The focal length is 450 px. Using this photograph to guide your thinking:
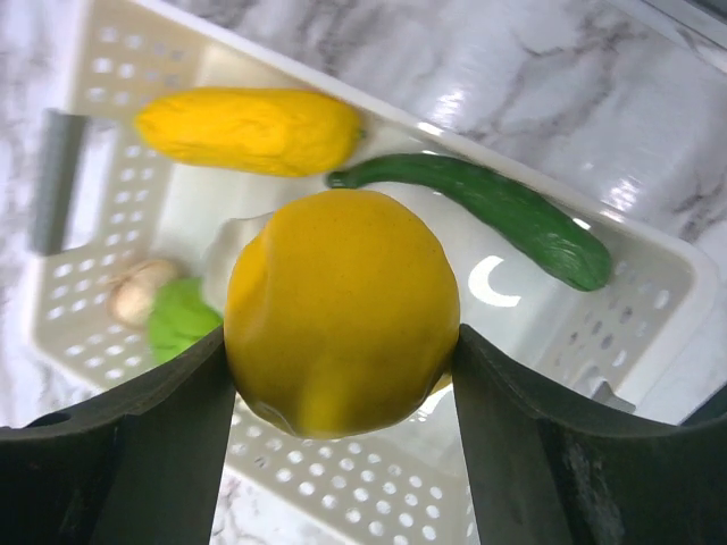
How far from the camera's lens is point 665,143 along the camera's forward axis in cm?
22.3

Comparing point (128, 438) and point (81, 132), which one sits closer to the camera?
point (128, 438)

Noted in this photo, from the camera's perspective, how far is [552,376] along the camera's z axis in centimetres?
24.0

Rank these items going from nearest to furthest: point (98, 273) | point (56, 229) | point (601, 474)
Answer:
point (601, 474) < point (56, 229) < point (98, 273)

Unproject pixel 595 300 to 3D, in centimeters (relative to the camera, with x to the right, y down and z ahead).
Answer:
(12.0, 1.3, 23.2)

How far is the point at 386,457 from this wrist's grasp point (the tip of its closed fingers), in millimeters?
178

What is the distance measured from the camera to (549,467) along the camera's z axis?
0.066 m

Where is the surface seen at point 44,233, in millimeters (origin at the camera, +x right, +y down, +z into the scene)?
(-170, -22, 234)

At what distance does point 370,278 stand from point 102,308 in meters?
0.251

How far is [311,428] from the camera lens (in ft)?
0.364

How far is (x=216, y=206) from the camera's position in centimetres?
29.2

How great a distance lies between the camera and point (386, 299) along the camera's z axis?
0.109 m

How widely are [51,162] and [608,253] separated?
28.3 cm

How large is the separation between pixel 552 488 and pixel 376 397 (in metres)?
0.052

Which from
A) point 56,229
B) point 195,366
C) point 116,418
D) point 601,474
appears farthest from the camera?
point 56,229

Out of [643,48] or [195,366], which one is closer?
[195,366]

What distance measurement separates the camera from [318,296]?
0.107 m

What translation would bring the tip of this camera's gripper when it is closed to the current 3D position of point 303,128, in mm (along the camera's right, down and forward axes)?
(-26, -93, 75)

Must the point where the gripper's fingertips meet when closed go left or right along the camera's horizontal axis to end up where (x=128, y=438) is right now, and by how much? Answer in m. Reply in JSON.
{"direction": "left", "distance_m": 0.032}

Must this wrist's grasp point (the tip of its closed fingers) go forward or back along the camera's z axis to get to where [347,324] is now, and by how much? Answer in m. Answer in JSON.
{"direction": "back", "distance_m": 0.043}

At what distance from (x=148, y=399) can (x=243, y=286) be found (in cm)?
3.8

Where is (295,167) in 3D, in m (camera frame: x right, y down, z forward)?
(-0.037, -0.057, 0.236)

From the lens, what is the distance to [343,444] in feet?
0.946

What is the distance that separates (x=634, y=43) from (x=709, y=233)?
4.08 inches

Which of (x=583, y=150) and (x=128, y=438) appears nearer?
(x=128, y=438)

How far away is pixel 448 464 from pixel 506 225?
171 mm

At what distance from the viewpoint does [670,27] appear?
21.1 cm
